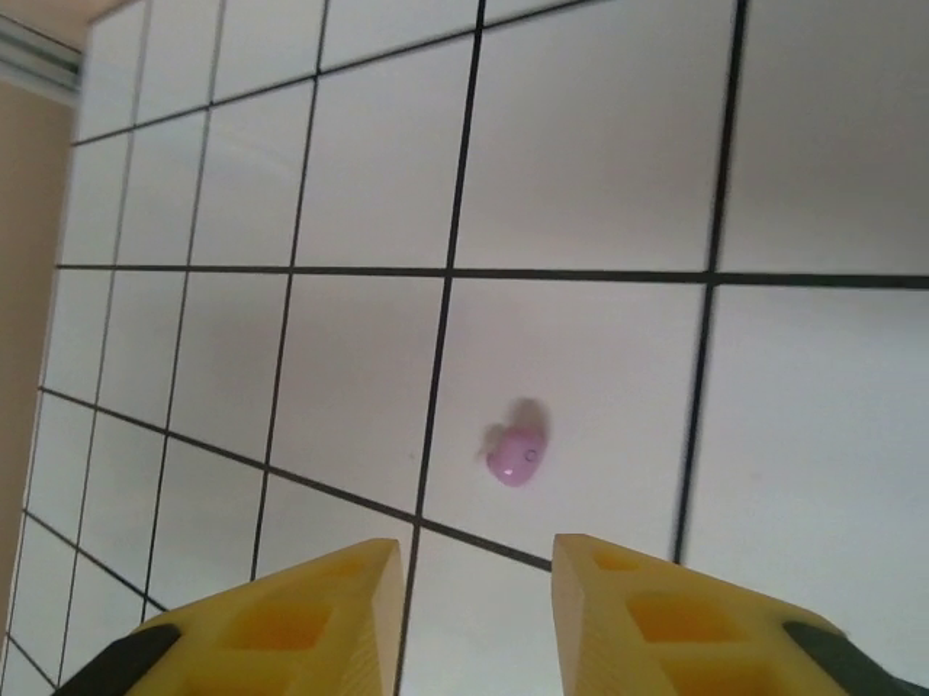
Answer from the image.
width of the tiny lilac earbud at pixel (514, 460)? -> 15 millimeters
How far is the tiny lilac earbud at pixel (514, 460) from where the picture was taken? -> 197 millimeters
